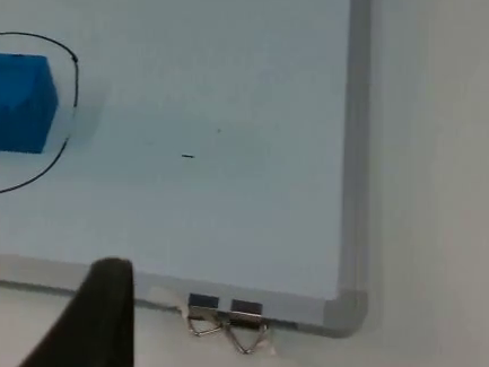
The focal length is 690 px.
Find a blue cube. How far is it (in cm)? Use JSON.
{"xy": [7, 104], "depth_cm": 45.4}
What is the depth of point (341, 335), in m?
0.40
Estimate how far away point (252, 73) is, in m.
0.53
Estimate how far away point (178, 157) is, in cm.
48.3
